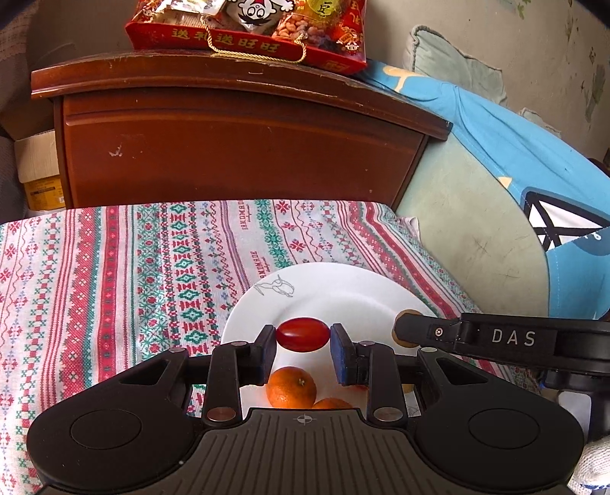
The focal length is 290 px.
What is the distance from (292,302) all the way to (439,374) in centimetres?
16.2

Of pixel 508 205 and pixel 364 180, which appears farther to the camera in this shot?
pixel 364 180

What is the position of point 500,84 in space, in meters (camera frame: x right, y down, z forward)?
(0.628, -0.579, 0.624)

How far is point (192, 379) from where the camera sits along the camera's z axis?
8.7cm

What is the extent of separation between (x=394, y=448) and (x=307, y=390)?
0.114 meters

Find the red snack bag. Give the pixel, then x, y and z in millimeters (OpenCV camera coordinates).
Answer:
(247, 26), at (-90, -361, 315)

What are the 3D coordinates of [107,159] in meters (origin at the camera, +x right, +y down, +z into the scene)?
(-0.197, -0.103, 0.218)

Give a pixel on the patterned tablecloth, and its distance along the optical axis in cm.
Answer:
[114, 275], 20.0 cm

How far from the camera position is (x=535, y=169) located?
0.222 m

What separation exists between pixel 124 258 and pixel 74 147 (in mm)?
131

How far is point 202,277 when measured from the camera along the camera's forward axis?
22.3 centimetres

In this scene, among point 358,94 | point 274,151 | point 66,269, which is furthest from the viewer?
point 274,151

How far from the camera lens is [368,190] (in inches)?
14.66

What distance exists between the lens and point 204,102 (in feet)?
0.722

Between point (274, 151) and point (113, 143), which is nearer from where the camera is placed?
point (113, 143)

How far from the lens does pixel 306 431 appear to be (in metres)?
0.056

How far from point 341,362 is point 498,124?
0.332 meters

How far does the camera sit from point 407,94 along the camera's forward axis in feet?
1.245

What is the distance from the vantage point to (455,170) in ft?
1.069
